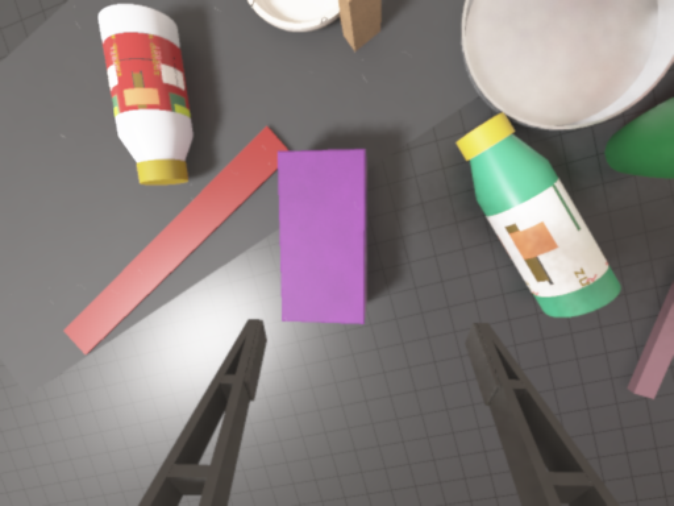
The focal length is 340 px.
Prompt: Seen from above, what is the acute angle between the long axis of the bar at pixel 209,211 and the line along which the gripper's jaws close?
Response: 42°

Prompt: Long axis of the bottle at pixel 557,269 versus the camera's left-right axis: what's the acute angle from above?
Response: 58°

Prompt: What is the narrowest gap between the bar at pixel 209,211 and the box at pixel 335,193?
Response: 4 mm

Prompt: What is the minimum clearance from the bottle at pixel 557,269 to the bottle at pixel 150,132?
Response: 174 mm

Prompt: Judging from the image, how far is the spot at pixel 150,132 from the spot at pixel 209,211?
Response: 64 mm

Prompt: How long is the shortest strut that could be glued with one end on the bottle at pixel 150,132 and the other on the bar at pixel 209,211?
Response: 12 mm

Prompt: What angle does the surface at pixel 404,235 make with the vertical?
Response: 90°

